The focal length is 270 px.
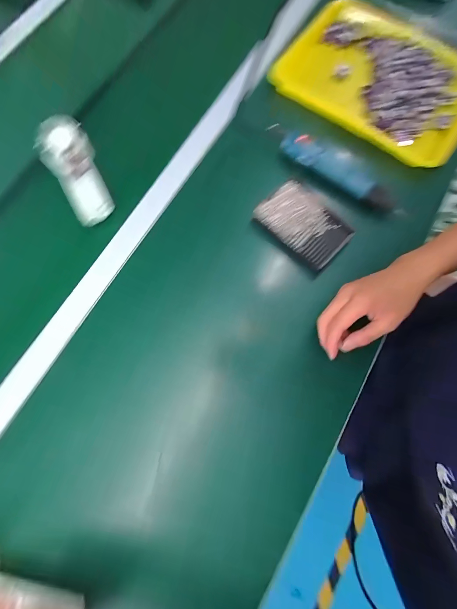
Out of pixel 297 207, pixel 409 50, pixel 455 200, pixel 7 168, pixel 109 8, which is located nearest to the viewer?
pixel 297 207

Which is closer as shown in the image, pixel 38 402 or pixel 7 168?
pixel 38 402

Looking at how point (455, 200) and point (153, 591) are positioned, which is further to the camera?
point (455, 200)

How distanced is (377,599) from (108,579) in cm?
77.4

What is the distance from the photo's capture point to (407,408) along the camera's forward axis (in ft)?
1.450

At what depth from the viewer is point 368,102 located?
1.601 feet

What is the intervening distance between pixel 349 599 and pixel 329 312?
108.0 centimetres

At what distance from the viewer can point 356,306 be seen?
333 millimetres

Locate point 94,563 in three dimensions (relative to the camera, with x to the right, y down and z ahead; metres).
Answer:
(-0.171, 0.332, 0.350)

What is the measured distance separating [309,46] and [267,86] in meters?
0.170

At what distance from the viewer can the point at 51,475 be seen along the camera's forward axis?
397 millimetres

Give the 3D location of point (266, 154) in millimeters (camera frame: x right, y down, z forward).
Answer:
(70, -273, 498)

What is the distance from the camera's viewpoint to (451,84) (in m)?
0.487

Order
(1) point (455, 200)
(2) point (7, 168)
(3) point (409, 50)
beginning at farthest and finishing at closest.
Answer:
(1) point (455, 200)
(2) point (7, 168)
(3) point (409, 50)

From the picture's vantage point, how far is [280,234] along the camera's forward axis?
42.9 centimetres

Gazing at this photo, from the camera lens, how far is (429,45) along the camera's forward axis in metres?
0.481

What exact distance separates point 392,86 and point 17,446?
0.838m

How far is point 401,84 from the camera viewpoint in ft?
1.564

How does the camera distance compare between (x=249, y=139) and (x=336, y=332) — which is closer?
(x=336, y=332)

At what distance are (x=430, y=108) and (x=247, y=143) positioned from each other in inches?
12.87

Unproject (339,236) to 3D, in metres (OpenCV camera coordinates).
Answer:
(0.176, -0.107, 0.432)

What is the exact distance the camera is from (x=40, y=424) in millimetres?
427

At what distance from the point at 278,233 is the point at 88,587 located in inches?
20.62
